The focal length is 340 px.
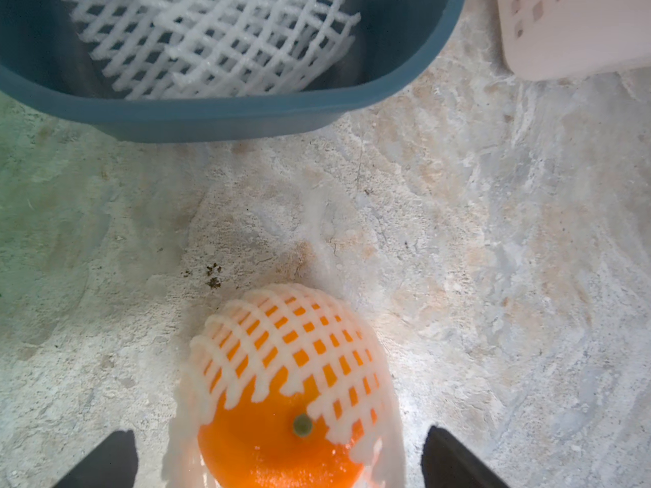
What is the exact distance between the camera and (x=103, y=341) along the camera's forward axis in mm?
140

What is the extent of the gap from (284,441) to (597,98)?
23.1 centimetres

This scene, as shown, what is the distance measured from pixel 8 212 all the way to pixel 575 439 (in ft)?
1.014

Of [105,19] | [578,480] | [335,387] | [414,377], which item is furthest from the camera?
[578,480]

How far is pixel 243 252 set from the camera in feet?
0.514

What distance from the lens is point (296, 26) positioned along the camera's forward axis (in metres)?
0.133

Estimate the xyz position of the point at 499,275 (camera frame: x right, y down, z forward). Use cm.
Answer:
(9.1, 1.6, 19.5)

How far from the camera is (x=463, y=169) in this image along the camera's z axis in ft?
0.613

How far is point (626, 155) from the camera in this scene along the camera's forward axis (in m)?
0.214

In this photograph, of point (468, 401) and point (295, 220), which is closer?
point (295, 220)

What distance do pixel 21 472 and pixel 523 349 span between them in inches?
9.92

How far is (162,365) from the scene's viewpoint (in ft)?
0.484

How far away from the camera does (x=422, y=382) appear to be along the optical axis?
185 millimetres

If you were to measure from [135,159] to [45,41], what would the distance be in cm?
5.5

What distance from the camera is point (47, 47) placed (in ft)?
0.418

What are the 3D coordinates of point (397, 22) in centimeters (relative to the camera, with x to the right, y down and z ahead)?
(2.7, -8.1, 13.8)

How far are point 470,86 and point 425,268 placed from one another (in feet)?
0.297

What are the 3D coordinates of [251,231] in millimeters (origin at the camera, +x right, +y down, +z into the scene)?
(-36, -5, 157)

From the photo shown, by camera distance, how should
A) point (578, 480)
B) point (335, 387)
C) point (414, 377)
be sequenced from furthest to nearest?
point (578, 480) → point (414, 377) → point (335, 387)

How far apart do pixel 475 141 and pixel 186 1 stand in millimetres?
148

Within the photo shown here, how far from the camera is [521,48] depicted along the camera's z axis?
0.574 ft

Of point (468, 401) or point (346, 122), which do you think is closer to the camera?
point (346, 122)

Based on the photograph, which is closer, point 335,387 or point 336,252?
point 335,387
